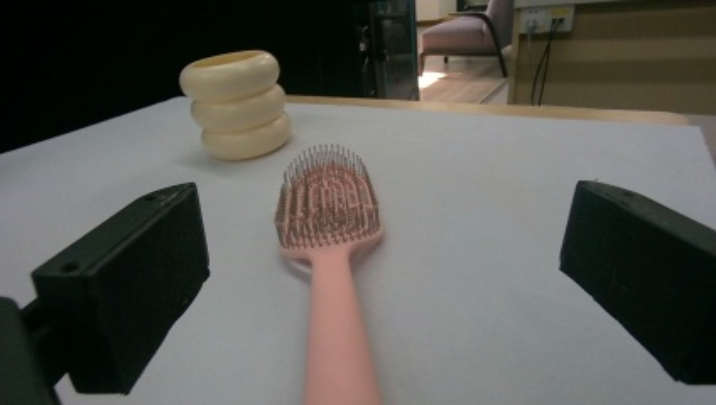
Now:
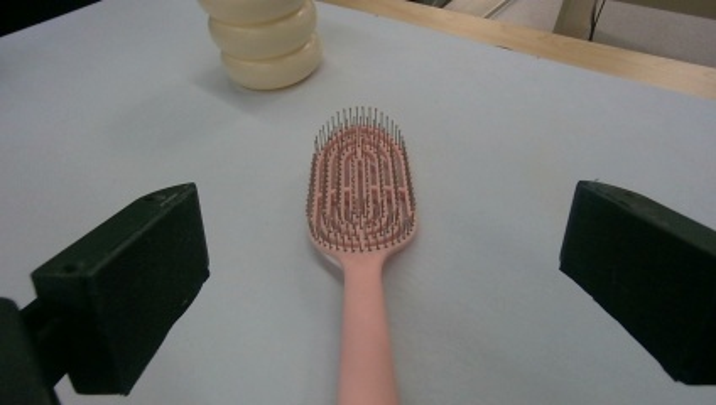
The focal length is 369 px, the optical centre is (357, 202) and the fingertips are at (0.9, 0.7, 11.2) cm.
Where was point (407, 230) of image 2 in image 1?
[373, 230]
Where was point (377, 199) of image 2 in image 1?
[343, 213]
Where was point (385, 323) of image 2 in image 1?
[357, 305]
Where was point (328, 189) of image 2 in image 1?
[297, 212]
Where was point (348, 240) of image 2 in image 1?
[316, 241]
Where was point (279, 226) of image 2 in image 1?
[250, 250]
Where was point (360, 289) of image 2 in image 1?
[328, 274]
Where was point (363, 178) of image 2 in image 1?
[330, 200]
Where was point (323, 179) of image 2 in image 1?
[293, 205]
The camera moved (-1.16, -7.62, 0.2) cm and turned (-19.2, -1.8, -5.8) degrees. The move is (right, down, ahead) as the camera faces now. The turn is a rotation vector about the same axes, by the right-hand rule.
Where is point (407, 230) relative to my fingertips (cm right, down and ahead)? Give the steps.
In image 1: (373, 230)
Lens distortion: small
Without the rotation = (373, 230) rotated by (19.2, 1.8, 5.8) degrees = (389, 106)
Parallax in y = 106 - 230 = -124 px
Pixels from centre = 106 - 202 = -96 px
Depth = (focal length · move down - pixels from centre · move ahead) / parallax = (369 · (-7.62) - (-96) · 0.2) / (-124) = (-2811.78 - (-19.2)) / (-124) = -2792.58 / (-124) = 22.5 cm
Right of the camera = (x - centre x) · depth / focal length = (407 - 357) · 22.5 / 369 = 3.0 cm
Down from the camera = (y - centre y) · depth / focal length = (230 - 202) · 22.5 / 369 = 1.7 cm
Offset = (right, down, depth) - fingertips = (3.0, 1.7, 22.5) - (0.9, 0.7, 11.2) = (2.1, 1.0, 11.3) cm
If I closed now, would that point be between the fingertips? no
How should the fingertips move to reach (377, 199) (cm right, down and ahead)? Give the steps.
In image 1: (343, 213)
Lens distortion: small
Without the rotation = (343, 213) rotated by (19.2, 1.8, 5.8) degrees = (360, 85)
Parallax in y = 85 - 199 = -114 px
Pixels from centre = 85 - 202 = -117 px
Depth = (focal length · move down - pixels from centre · move ahead) / parallax = (369 · (-7.62) - (-117) · 0.2) / (-114) = (-2811.78 - (-23.4)) / (-114) = -2788.38 / (-114) = 24.5 cm
Right of the camera = (x - centre x) · depth / focal length = (377 - 357) · 24.5 / 369 = 1.3 cm
Down from the camera = (y - centre y) · depth / focal length = (199 - 202) · 24.5 / 369 = -0.2 cm
Offset = (right, down, depth) - fingertips = (1.3, -0.2, 24.5) - (0.9, 0.7, 11.2) = (0.4, -0.9, 13.3) cm
If I closed now, would that point be between the fingertips? no
